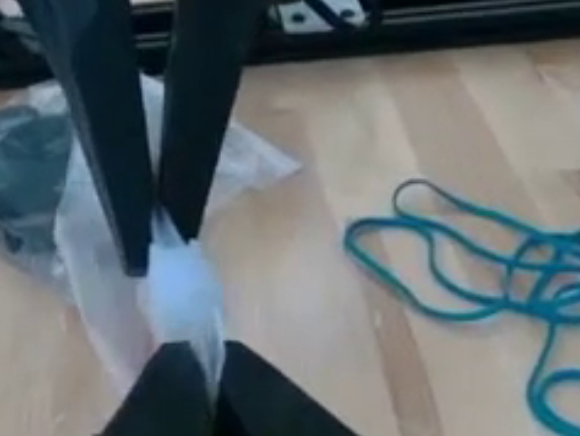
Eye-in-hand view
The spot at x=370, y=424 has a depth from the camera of 0.29 m.
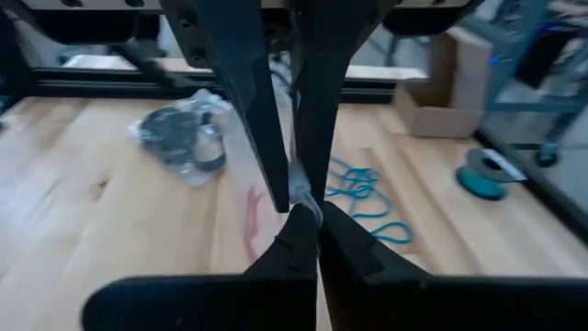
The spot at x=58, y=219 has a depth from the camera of 0.30 m.
